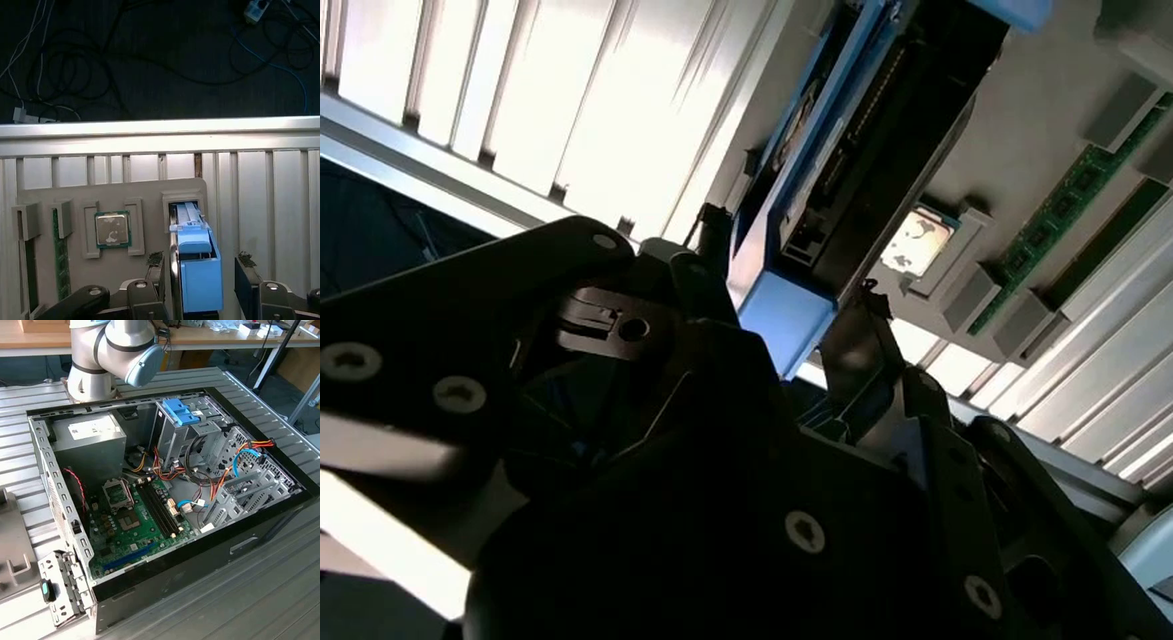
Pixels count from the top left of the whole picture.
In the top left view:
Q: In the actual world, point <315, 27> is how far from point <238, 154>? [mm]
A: Approximately 1116 millimetres.
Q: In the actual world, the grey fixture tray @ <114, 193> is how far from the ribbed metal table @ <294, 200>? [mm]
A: Approximately 199 millimetres.
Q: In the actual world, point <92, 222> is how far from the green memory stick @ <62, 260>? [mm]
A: Approximately 48 millimetres.
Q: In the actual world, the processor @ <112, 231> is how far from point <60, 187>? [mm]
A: Approximately 79 millimetres.
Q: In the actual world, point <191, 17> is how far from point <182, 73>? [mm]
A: Approximately 241 millimetres.
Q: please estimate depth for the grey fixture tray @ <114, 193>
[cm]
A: The depth is 28.6 centimetres.
